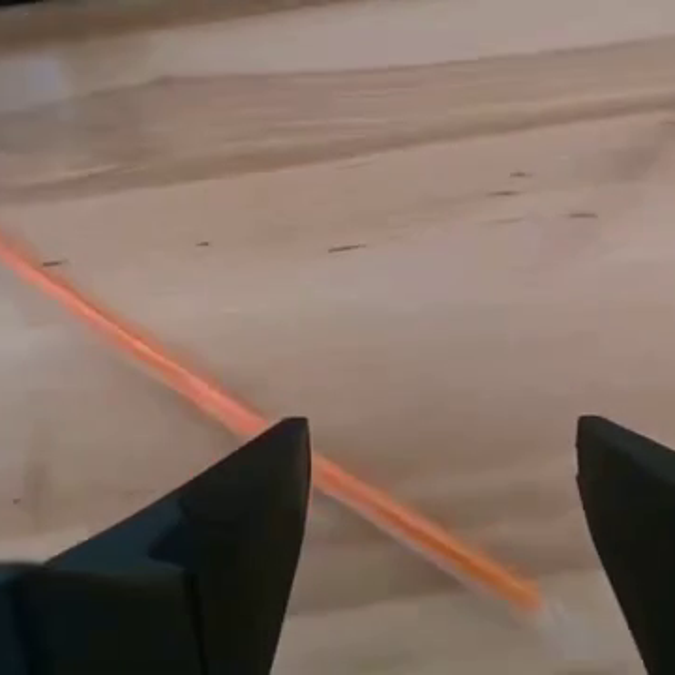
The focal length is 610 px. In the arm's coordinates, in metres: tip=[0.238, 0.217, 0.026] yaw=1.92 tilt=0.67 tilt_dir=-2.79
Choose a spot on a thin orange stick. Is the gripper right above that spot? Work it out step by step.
Thin orange stick: pixel (145, 347)
Where the gripper would land: (436, 471)
Gap right in the image ≈ -0.072 m
Gap up in the image ≈ 0.030 m
Image right, in the arm's axes = (cos(yaw), sin(yaw)) = (cos(1.92), sin(1.92)) = (-0.342, 0.940)
Image up, in the arm's axes = (-sin(yaw), cos(yaw)) = (-0.940, -0.342)
Move = gap right × image right + gap up × image up = -0.072 × (-0.342, 0.940) + 0.030 × (-0.940, -0.342) = (-0.004, -0.078) m
New position = tip + move = (0.238, 0.217) + (-0.004, -0.078) = (0.234, 0.139) m
Length of the move = √((-0.004)² + (-0.078)²) = 0.078 m
Lined up (within 0.02 m)? 0.078 ≥ 0.02, so no
